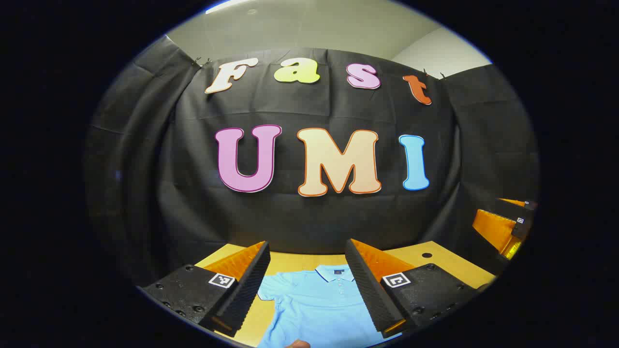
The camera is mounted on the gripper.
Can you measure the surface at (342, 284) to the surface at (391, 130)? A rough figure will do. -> Roughly 733 millimetres.
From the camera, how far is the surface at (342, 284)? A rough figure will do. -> I'd say 375 millimetres.
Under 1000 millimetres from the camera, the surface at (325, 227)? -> yes
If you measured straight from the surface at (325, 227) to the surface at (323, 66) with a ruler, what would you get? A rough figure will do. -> Just about 949 millimetres.
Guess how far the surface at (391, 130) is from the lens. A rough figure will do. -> Roughly 608 millimetres from the viewpoint.
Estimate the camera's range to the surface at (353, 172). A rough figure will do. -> Somewhere near 596 millimetres.
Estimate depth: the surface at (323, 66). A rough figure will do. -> 664 millimetres, roughly.
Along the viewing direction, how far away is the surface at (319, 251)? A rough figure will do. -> 599 millimetres, roughly.
